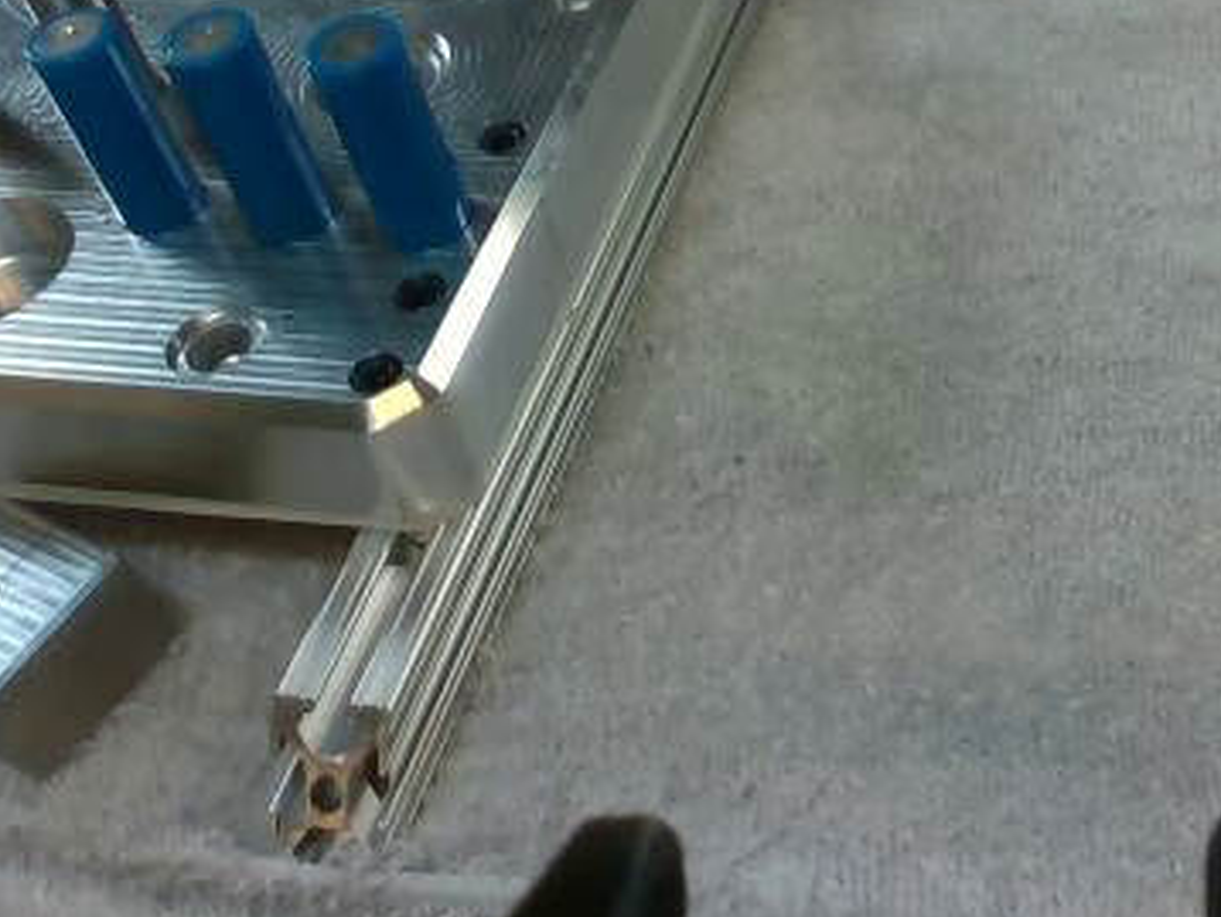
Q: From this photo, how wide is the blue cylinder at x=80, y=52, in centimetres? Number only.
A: 1.7
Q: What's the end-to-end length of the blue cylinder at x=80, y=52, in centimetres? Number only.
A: 5.0
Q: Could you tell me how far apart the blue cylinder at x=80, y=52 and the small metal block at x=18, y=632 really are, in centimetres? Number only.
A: 11.2
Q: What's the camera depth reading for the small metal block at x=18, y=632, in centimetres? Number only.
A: 40.2
